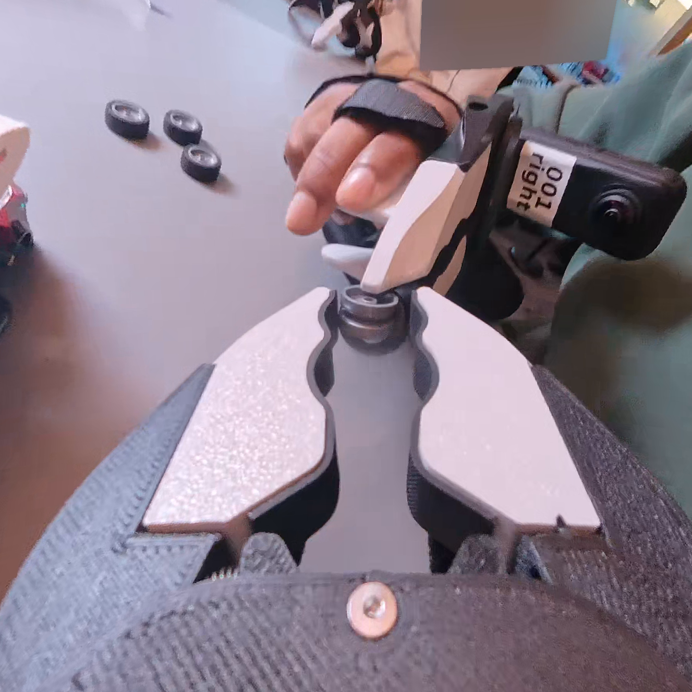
Q1. Looking at this photo, what's the depth of the point at x=676, y=182?
A1. 0.172m

Q2. is the point at x=177, y=205 further away than 0.15m from cam
A2. Yes

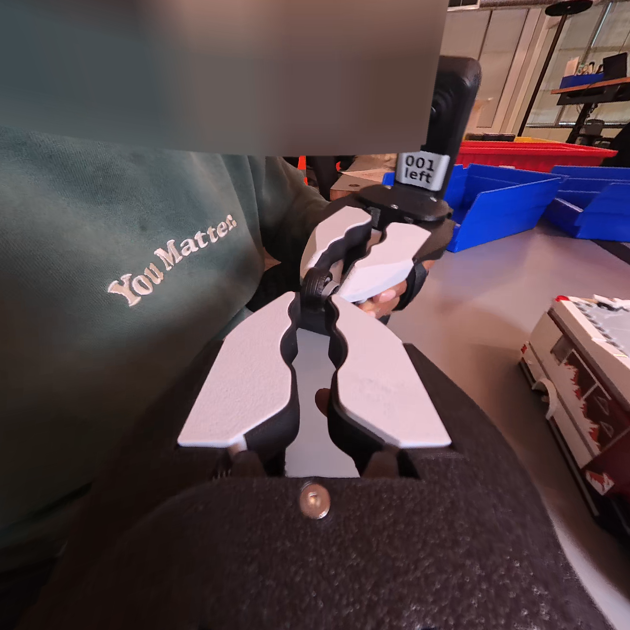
Q3. Looking at this photo, what's the depth of the point at x=587, y=195?
A3. 0.621m

Q4. is the point at x=250, y=460 further away than 0.029m from cam
A4. Yes

